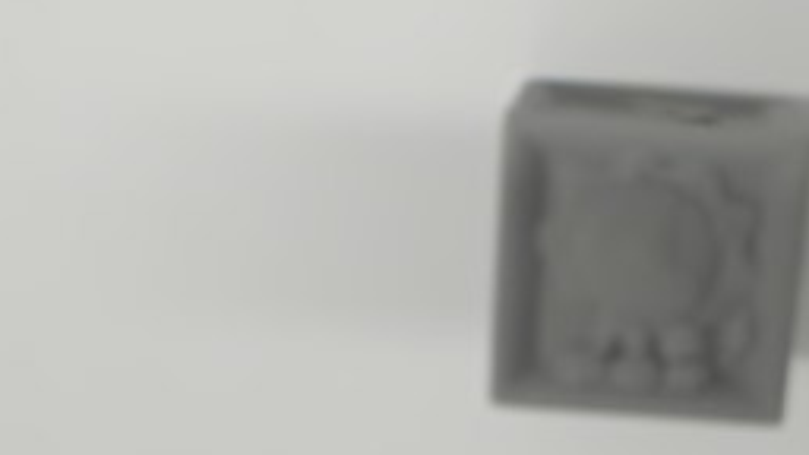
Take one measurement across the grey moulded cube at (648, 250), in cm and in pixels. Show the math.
Real size ≈ 5.3 cm
Opposite edges: (502, 240), (801, 262)
Size in the image = √((801 − 502)² + (262 − 240)²) = 300 px
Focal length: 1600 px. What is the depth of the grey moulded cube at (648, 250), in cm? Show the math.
Depth = focal length × real size ÷ size in the image = 1600 × 5.3 ÷ 300 = 28.3 cm
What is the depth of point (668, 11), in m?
0.321
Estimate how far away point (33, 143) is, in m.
0.331
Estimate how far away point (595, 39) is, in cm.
32.3
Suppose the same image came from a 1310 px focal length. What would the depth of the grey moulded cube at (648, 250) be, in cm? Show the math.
Depth = focal length × real size ÷ size in the image = 1310 × 5.3 ÷ 300 = 23.1 cm
